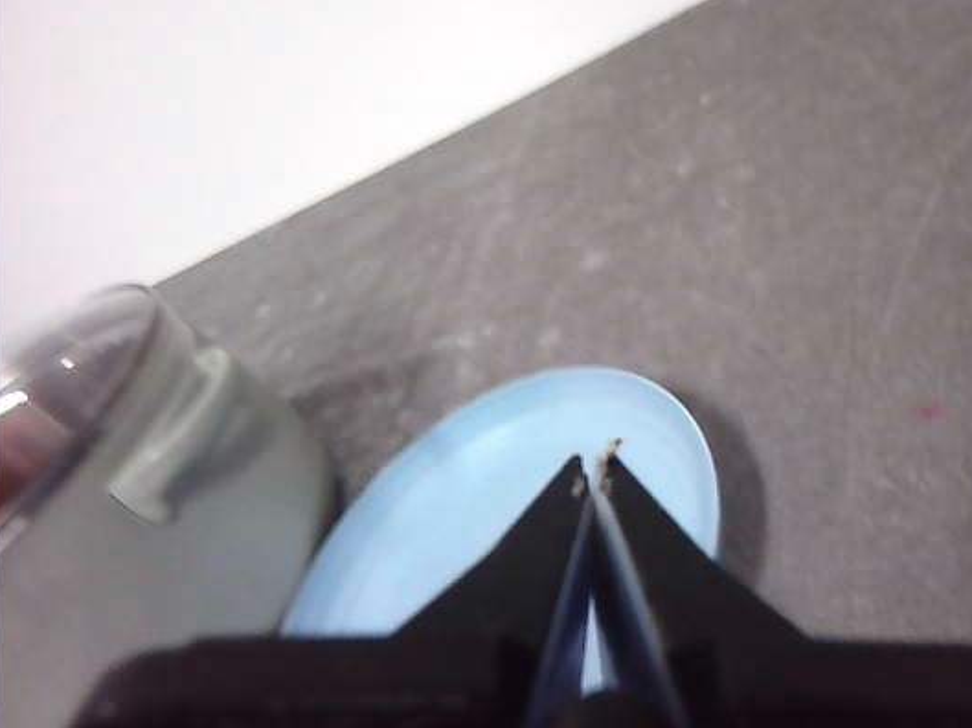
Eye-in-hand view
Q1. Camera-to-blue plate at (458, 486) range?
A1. The camera is 40.1cm from the blue plate.

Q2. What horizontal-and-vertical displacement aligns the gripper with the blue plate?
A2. The offset is 6.5cm to the left and 14.9cm down.

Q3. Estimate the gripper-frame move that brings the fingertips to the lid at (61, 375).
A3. In gripper coordinates, the offset from the fingertips to the lid at (61, 375) is 29.0cm to the left, 12.2cm down and 29.8cm forward.

